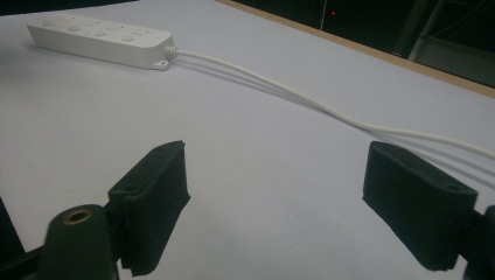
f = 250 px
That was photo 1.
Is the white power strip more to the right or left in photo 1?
left
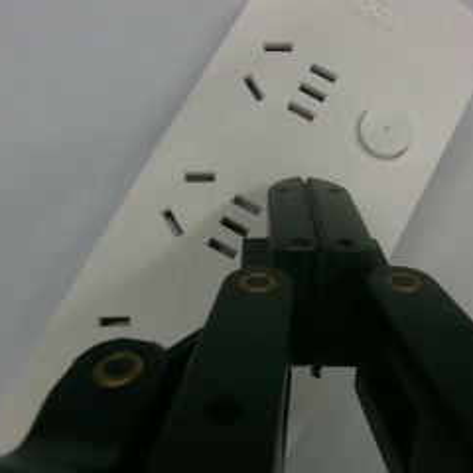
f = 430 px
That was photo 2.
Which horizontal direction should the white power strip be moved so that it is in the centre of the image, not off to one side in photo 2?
left
